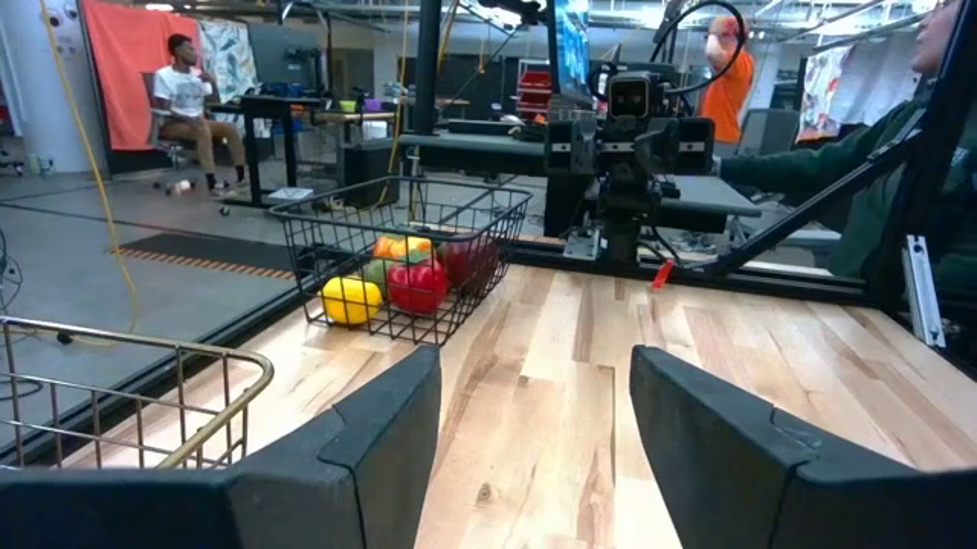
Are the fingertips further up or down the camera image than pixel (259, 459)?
up

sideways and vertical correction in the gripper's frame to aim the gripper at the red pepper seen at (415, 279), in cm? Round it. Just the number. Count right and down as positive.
-10, 13

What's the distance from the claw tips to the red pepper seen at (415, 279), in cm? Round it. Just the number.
45

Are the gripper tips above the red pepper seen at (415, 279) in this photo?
no

